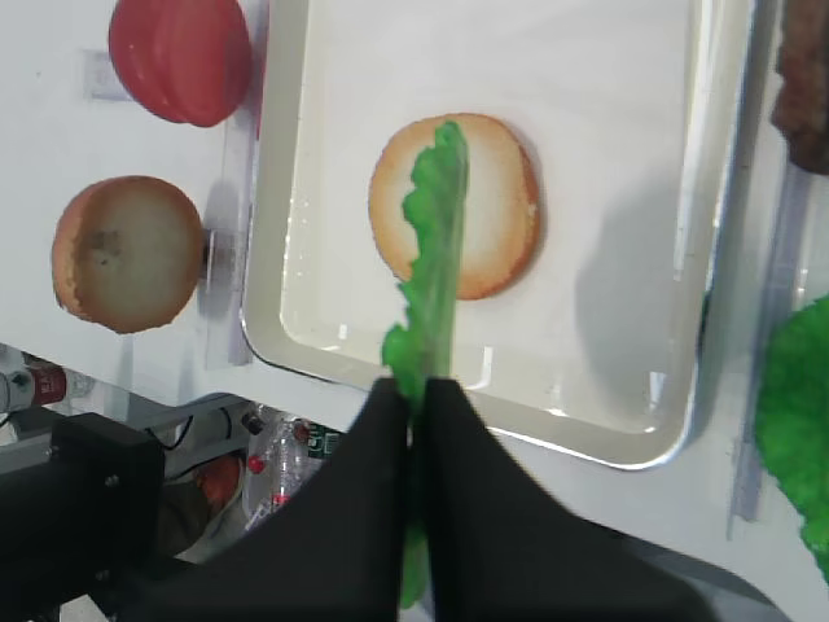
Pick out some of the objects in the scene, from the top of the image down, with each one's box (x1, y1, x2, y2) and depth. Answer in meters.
- white tray: [242, 0, 753, 469]; 0.298 m
- red tomato slice: [109, 0, 185, 123]; 0.328 m
- red tomato slice: [153, 0, 253, 127]; 0.350 m
- clear plastic holder: [80, 0, 269, 369]; 0.419 m
- clear plastic holder: [727, 3, 829, 536]; 0.271 m
- bread bun: [369, 113, 540, 299]; 0.310 m
- bread bun: [52, 176, 203, 333]; 0.366 m
- plastic bottle: [0, 364, 93, 412]; 1.016 m
- plastic bottle: [247, 419, 290, 476]; 1.209 m
- plastic bottle: [269, 420, 307, 509]; 1.172 m

